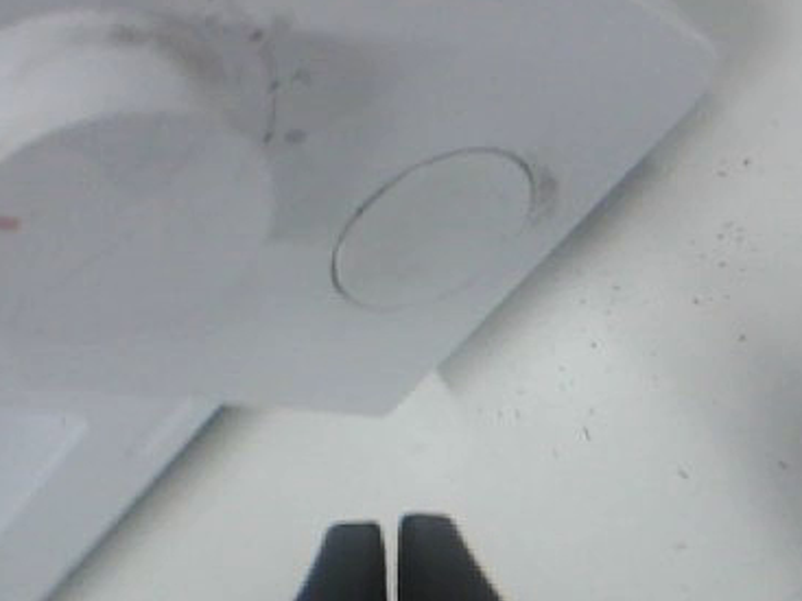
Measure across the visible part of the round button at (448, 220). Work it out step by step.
Real size ≈ 3.2 cm
Opposite edges: (339, 290), (527, 171)
Size in the image = √((527 - 339)² + (290 - 171)²) = 222 px
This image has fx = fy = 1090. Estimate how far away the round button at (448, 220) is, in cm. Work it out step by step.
Depth = focal length · real size / size in the image = 1090 · 3.2 / 222 = 15.7 cm
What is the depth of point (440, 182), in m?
0.149
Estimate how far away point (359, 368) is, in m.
0.181
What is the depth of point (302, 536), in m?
0.235
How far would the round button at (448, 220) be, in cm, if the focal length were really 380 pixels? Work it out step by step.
Depth = focal length · real size / size in the image = 380 · 3.2 / 222 = 5.5 cm
